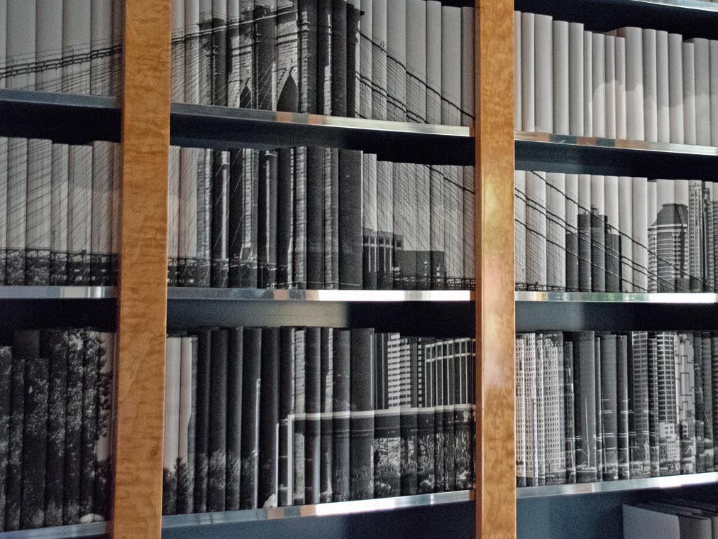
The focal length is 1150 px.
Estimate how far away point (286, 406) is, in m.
2.10
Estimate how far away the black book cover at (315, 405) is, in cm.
212.5
